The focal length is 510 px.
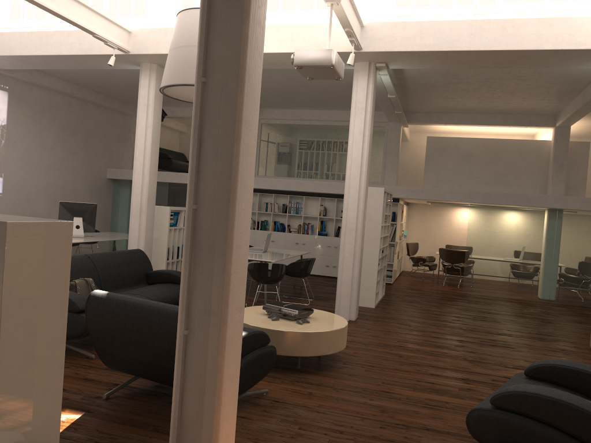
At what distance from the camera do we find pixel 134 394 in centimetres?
544

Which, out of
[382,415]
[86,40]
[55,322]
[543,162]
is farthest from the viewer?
[543,162]

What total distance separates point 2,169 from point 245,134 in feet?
40.4

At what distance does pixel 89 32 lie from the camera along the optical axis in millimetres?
9360

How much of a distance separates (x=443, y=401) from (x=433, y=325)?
4328mm

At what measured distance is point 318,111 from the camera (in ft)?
54.6

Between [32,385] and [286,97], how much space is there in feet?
42.4

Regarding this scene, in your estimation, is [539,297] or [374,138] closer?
[539,297]

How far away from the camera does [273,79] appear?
1309cm

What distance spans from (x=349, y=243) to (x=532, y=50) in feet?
15.0

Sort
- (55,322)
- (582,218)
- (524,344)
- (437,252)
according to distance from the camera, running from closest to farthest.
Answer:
1. (55,322)
2. (524,344)
3. (582,218)
4. (437,252)

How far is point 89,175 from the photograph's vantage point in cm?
1701

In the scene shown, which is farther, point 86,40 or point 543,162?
point 543,162

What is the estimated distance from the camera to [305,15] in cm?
1055

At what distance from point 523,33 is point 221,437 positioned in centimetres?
781

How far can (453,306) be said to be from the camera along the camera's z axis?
1248 cm

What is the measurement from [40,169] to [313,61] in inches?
443

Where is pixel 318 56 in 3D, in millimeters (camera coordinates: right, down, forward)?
(299, -2163, 6720)

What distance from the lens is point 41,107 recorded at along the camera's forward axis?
14.8 meters

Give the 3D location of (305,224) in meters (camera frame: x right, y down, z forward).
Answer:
(0.30, 0.08, 16.29)

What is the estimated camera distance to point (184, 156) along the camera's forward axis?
21.9m

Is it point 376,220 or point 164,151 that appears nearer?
point 376,220

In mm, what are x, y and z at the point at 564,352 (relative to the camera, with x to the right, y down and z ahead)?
(4571, 2234, 8709)
